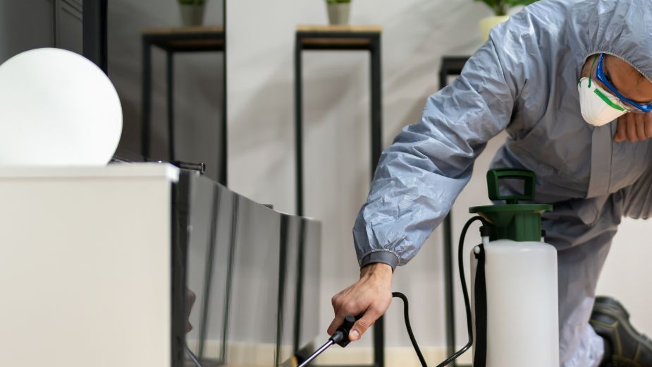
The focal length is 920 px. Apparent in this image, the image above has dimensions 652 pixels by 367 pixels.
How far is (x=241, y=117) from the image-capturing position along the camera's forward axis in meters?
2.94

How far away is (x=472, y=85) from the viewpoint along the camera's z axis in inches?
61.0

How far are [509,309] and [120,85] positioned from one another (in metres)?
0.72

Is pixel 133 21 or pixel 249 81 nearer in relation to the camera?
pixel 133 21

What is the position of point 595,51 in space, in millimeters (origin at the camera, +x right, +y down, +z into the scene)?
(439, -214, 1481)

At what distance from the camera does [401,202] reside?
4.72ft

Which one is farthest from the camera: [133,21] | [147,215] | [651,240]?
[651,240]

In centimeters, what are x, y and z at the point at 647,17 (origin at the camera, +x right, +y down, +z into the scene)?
(50, -26, 141)

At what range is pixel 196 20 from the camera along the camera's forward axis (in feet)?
6.73

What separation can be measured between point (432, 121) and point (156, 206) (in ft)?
2.22

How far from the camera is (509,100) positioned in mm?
1573

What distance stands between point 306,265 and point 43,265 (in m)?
1.31

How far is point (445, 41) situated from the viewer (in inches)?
114

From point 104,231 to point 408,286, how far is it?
1972 mm

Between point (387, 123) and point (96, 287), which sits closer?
point (96, 287)

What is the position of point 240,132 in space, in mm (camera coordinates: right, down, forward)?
(-264, -158, 2943)

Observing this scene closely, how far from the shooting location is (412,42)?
2917mm

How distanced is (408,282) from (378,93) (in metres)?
0.60

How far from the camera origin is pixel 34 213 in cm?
97

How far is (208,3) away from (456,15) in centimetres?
101

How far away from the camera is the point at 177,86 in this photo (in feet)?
6.15

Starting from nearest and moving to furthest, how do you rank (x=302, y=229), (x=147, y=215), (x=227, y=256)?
1. (x=147, y=215)
2. (x=227, y=256)
3. (x=302, y=229)

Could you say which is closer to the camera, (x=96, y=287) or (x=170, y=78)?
(x=96, y=287)
